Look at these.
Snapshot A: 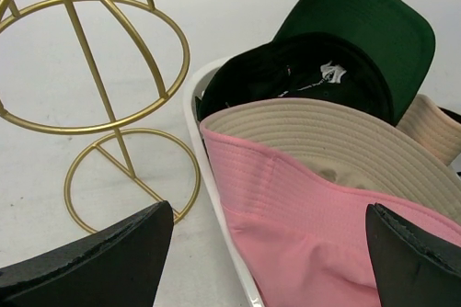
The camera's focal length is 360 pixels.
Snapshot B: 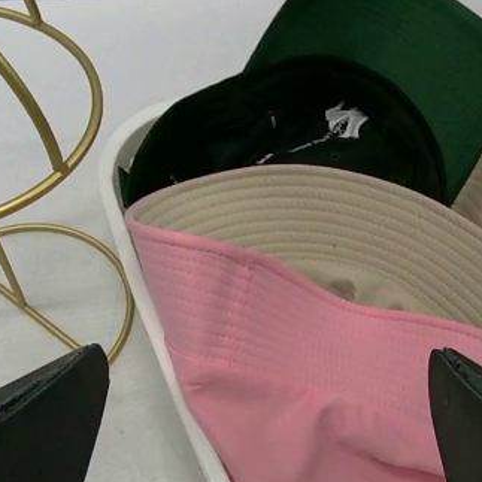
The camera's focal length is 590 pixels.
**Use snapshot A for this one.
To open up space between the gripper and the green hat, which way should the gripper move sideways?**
left

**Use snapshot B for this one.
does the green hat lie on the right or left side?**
right

